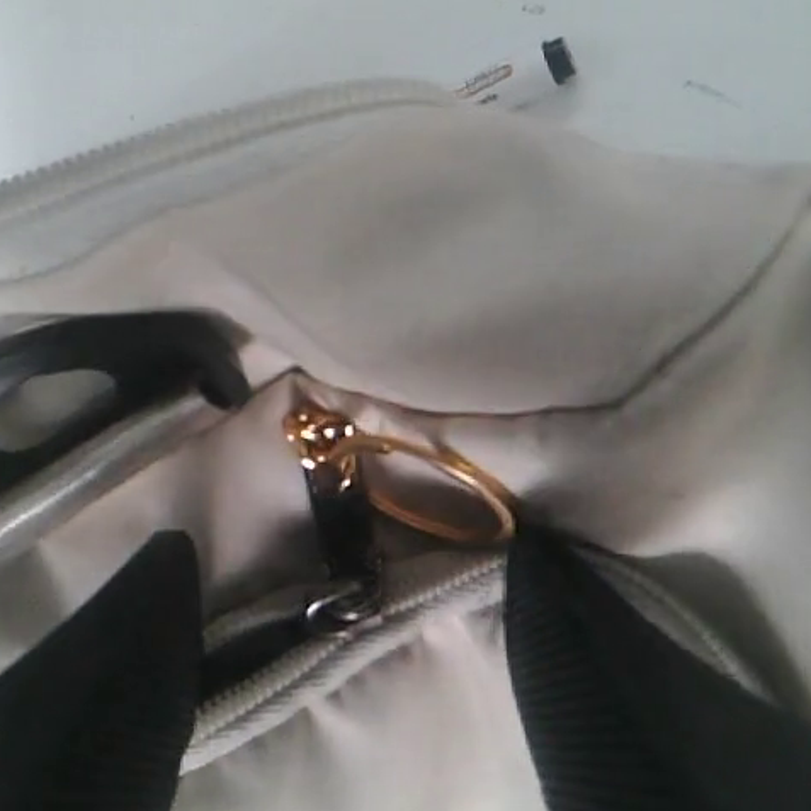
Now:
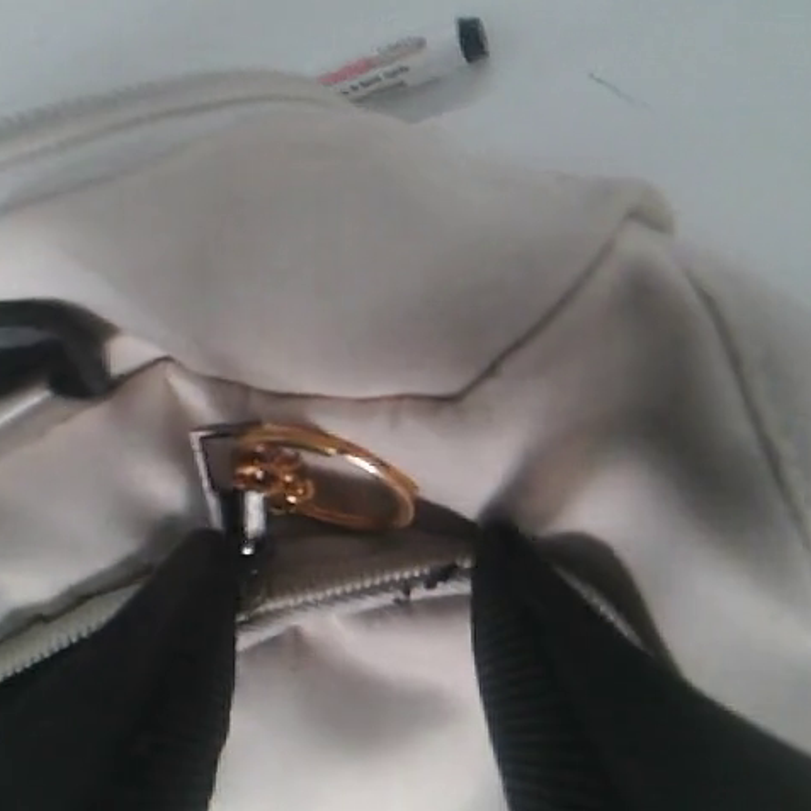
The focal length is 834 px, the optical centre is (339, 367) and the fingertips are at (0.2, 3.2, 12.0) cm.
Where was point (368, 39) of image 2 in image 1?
[453, 74]
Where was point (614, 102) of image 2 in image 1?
[715, 105]
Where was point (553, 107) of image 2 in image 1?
[651, 118]
